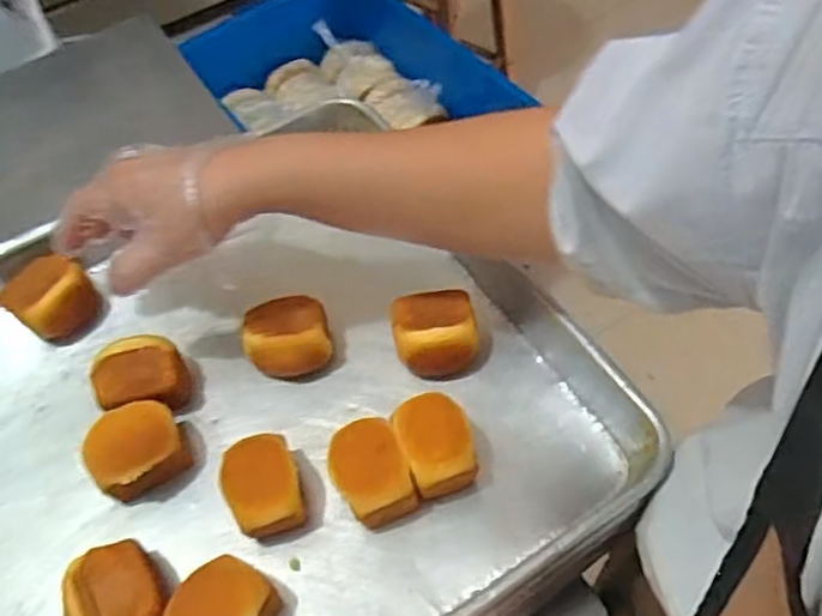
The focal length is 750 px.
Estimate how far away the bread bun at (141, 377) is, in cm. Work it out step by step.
Opposite edges: (89, 375), (192, 375)
Actual size ≈ 7.2 cm
Apparent size = 192 − 89 = 103 px
Distance = focal length × actual size / apparent size = 750 × 7.2 / 103 = 52.4 cm
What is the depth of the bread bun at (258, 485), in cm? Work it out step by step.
Opposite edges: (246, 437), (277, 535)
Actual size ≈ 6.4 cm
Apparent size = √((277 − 246)² + (535 − 437)²) = 103 px
Distance = focal length × actual size / apparent size = 750 × 6.4 / 103 = 46.6 cm
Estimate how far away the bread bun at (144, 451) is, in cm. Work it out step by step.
Opposite edges: (89, 474), (180, 425)
Actual size ≈ 6.9 cm
Apparent size = √((180 − 89)² + (474 − 425)²) = 103 px
Distance = focal length × actual size / apparent size = 750 × 6.9 / 103 = 50.2 cm
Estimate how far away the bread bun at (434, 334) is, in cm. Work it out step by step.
Opposite edges: (392, 333), (479, 333)
Actual size ≈ 6.1 cm
Apparent size = 479 − 392 = 87 px
Distance = focal length × actual size / apparent size = 750 × 6.1 / 87 = 52.6 cm
